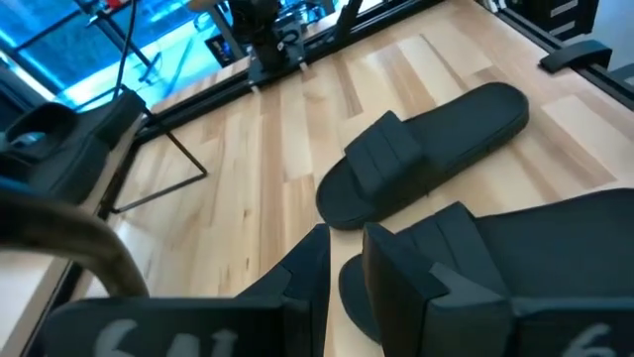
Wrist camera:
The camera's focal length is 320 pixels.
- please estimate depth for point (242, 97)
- That's 66.9 cm.
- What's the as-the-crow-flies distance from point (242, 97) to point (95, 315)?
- Best guess: 67.8 cm.
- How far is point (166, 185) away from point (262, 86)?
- Looks like 27.0 cm.
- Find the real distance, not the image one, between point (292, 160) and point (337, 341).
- Estimated: 25.8 cm.
